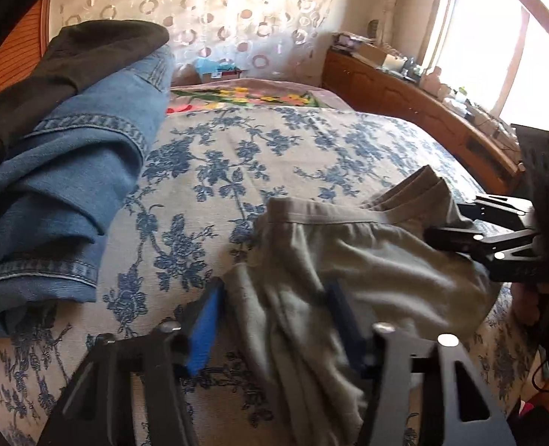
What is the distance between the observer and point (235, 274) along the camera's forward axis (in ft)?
0.39

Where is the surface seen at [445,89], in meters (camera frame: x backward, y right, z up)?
(-1.035, 1.137, 0.904)

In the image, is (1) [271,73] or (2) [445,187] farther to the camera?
(1) [271,73]

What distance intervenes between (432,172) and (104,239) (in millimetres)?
263

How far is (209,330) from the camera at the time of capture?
0.09 metres

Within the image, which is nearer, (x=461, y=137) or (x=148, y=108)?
(x=148, y=108)

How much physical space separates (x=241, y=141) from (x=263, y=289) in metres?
0.17

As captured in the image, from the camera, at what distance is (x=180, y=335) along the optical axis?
70 millimetres

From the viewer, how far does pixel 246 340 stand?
97 millimetres

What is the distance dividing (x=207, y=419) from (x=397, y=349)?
0.291 ft

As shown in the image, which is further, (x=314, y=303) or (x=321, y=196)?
(x=321, y=196)

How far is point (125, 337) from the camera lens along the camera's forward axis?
0.09m

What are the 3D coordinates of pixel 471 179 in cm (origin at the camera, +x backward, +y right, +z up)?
(-30.1, 35.5, 8.1)

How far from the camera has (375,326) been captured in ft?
0.25

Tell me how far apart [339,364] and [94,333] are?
131 millimetres

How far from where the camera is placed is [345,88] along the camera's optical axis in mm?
1620

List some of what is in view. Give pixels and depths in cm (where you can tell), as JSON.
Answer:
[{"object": "wooden cabinet", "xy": [413, 100], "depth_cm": 111.9}, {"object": "dark garment", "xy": [77, 59]}]

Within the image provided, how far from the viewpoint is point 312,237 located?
14.0 cm
